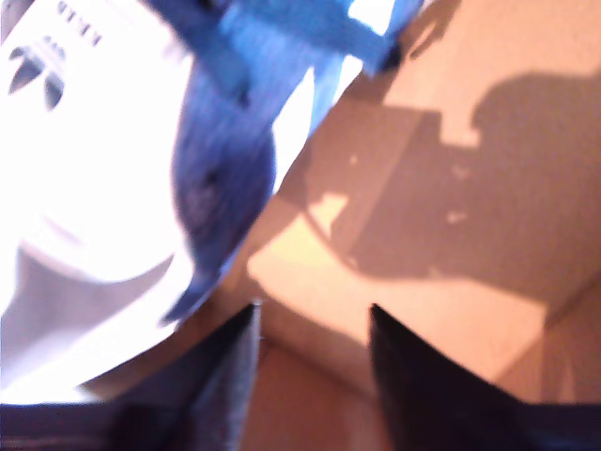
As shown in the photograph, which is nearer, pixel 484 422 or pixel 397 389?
pixel 484 422

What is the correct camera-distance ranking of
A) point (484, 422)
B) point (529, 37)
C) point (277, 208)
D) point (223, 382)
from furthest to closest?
point (277, 208)
point (529, 37)
point (223, 382)
point (484, 422)

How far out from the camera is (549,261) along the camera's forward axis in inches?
5.99

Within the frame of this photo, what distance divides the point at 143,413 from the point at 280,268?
0.126 m

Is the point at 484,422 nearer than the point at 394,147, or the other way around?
the point at 484,422

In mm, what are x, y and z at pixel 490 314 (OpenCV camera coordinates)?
(71, 34, 166)

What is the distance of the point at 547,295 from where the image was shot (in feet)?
0.515

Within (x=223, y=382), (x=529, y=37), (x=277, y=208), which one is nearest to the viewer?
(x=223, y=382)

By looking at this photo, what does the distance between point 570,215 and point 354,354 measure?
0.103 metres

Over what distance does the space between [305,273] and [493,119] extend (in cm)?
9.3

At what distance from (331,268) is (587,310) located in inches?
3.69

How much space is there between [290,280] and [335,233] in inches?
1.25

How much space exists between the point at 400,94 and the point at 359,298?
0.084m

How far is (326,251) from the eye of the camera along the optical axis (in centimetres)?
17.6

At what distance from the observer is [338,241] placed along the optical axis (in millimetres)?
173

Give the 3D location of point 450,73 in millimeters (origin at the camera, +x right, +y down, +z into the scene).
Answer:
(47, -49, 139)

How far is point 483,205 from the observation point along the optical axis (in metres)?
0.152

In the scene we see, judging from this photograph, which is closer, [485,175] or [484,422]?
[484,422]

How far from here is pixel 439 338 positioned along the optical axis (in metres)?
0.177

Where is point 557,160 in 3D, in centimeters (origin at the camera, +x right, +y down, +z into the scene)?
(8.2, -2.1, 14.0)

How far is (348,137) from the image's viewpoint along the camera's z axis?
15.6 cm

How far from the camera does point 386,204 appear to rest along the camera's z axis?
0.162 m

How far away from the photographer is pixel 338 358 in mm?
196
